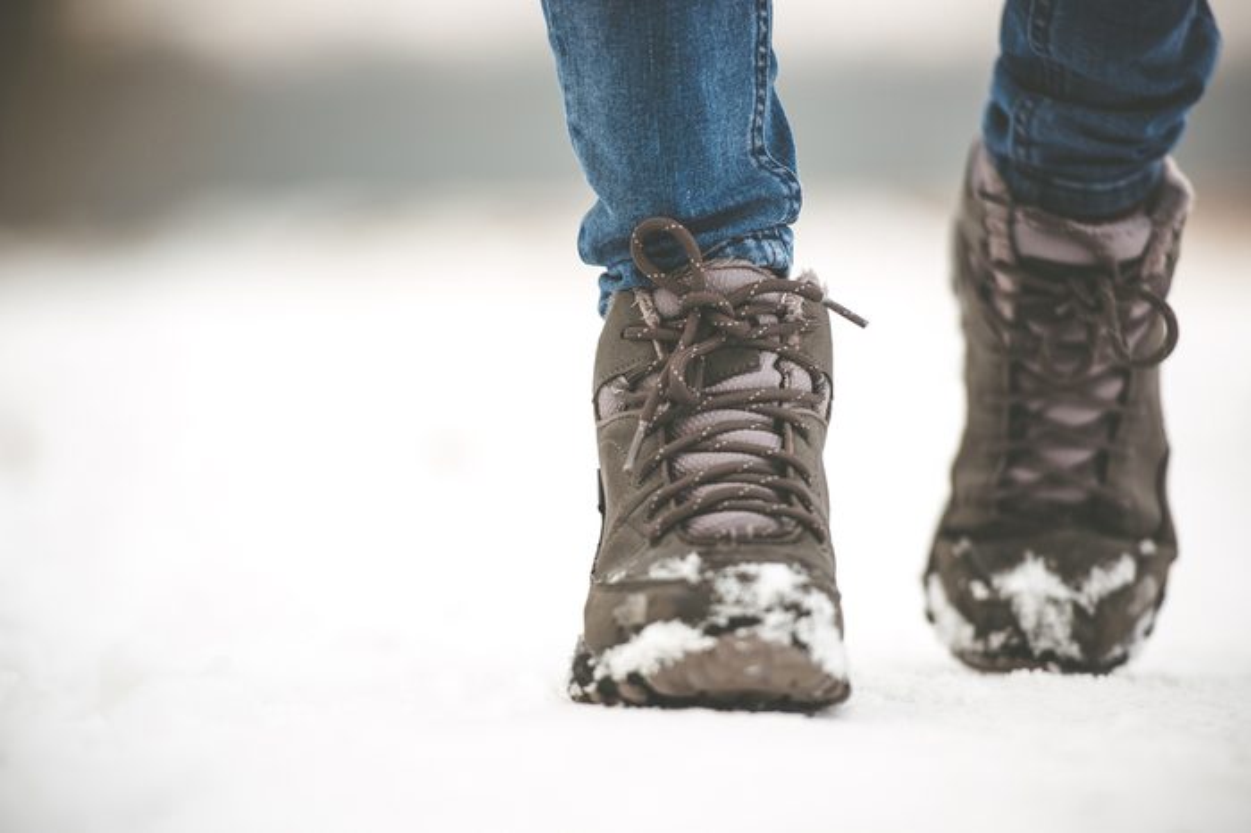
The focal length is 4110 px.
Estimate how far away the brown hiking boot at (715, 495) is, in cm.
165.2
